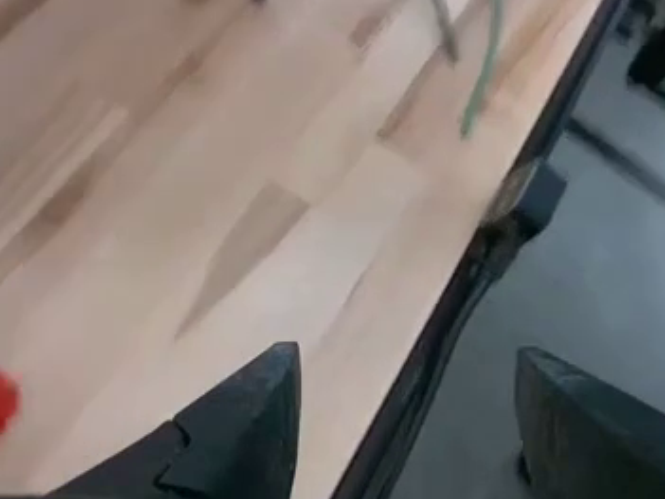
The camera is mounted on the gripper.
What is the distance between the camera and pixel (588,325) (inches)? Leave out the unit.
54.6
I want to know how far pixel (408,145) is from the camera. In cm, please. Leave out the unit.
43.1
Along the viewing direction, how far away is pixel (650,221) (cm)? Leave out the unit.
154.2
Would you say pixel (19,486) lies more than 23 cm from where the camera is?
yes
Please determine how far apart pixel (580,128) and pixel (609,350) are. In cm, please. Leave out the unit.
58.3
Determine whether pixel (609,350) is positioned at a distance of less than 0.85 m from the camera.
no
